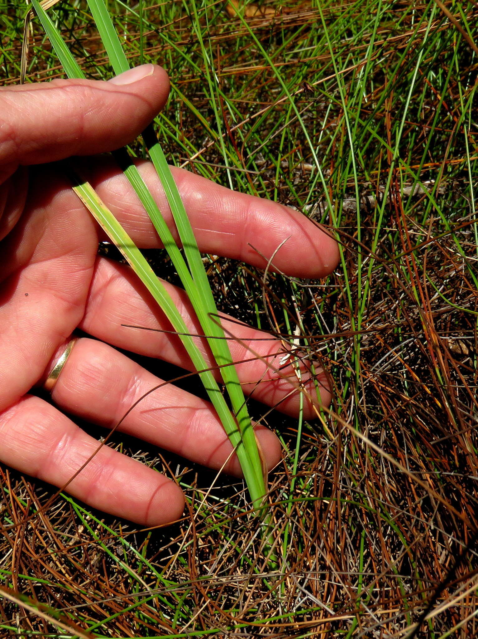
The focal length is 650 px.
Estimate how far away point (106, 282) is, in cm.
21.9
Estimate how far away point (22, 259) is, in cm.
21.1
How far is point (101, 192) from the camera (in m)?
0.204
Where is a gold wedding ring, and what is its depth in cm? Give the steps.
Position in the image: (59, 366)
Opposite edges: (46, 390), (74, 337)
Size in the image = sqrt((74 - 46)^2 + (390 - 337)^2) = 60 px
Real size: about 2.0 cm
Depth = focal length * real size / size in the image = 650 * 2.0 / 60 = 21.7 cm
